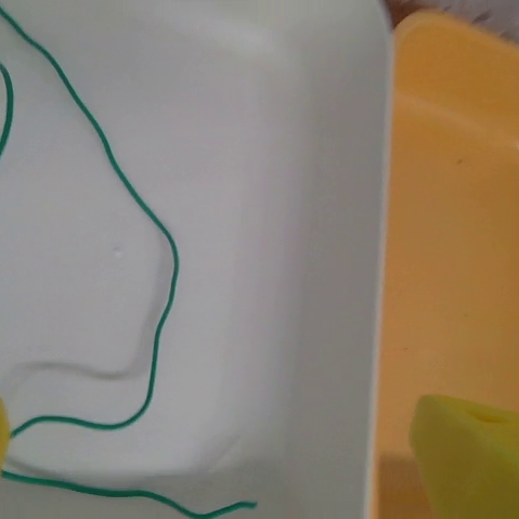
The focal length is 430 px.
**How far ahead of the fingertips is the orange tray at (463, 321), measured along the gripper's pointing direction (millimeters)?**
211 mm

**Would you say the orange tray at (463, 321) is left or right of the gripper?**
right

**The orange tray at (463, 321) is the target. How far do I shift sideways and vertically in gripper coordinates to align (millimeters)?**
right 201 mm; down 115 mm

